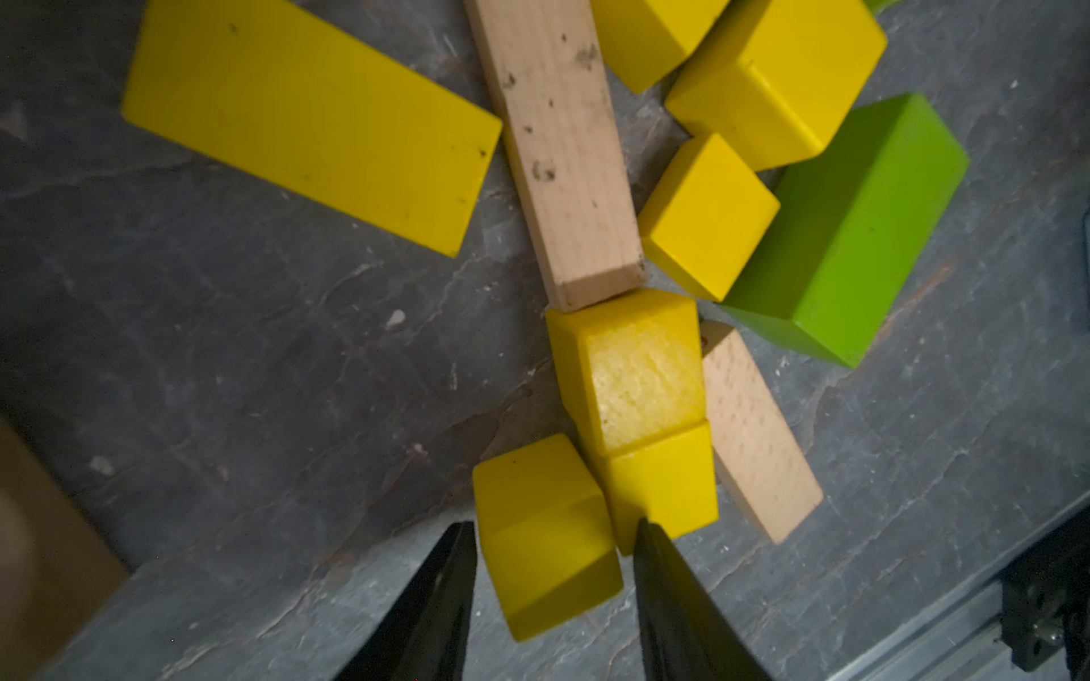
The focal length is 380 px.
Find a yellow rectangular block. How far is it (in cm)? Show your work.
Pixel: (251, 83)
Opposite edges: (279, 184), (343, 32)
Apparent span = √((343 - 279)² + (184 - 32)²) = 165 px
Physical span ≈ 3.0 cm
Depth = focal length · physical span / apparent span = 380 · 3.0 / 165 = 6.9 cm
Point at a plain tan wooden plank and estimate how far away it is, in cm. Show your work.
Pixel: (539, 50)
Opposite edges: (509, 158), (616, 128)
Apparent span = √((616 - 509)² + (158 - 128)²) = 111 px
Physical span ≈ 2.6 cm
Depth = focal length · physical span / apparent span = 380 · 2.6 / 111 = 8.9 cm
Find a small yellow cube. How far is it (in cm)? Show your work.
Pixel: (543, 516)
Opposite edges: (484, 557), (607, 514)
Apparent span = √((607 - 484)² + (557 - 514)²) = 130 px
Physical span ≈ 3.0 cm
Depth = focal length · physical span / apparent span = 380 · 3.0 / 130 = 8.8 cm
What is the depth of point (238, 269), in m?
0.085
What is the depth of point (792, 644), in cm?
16.6
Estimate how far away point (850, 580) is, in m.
0.169
